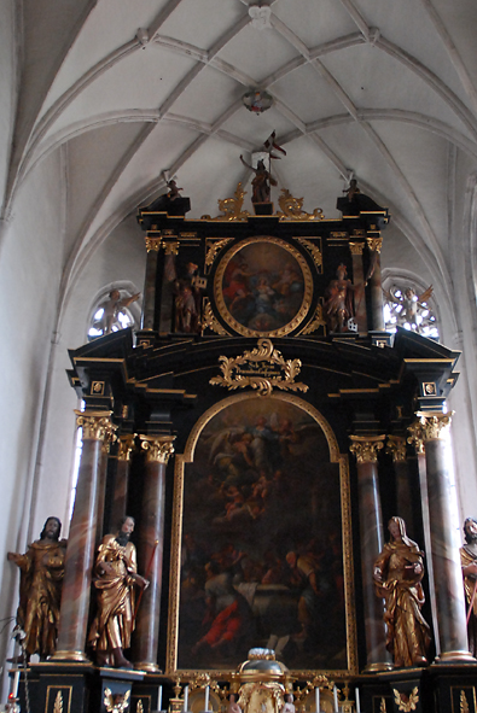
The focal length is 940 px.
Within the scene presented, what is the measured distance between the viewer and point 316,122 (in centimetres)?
1784

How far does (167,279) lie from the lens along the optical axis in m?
15.7

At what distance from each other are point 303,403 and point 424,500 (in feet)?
8.17

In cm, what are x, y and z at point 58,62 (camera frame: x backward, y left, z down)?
(-1459, 277, -454)

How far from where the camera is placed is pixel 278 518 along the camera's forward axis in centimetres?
1389

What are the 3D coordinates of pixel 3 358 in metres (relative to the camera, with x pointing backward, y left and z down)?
(-14.13, 3.52, 0.04)

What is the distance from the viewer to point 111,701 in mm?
12020

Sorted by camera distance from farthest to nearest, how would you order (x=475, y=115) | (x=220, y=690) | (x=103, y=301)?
(x=103, y=301), (x=475, y=115), (x=220, y=690)

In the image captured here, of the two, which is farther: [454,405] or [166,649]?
[454,405]

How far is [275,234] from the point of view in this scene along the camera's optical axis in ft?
52.9

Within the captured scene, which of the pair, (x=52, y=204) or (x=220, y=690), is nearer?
(x=220, y=690)

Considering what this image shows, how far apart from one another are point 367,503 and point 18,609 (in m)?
5.20

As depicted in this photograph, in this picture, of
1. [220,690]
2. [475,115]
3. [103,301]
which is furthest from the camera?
[103,301]

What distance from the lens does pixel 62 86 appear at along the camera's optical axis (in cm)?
1487

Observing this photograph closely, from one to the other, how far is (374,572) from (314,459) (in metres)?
2.23

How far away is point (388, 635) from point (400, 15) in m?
9.46

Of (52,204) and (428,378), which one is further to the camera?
(52,204)

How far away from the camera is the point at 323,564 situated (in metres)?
13.6

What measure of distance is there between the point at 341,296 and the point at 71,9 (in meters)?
6.08

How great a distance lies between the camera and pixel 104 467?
13.6 m

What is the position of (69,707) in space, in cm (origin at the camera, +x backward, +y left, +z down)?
(-1175, 211, 439)

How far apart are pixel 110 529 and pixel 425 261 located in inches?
334

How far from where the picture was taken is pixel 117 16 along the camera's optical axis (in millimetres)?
14749
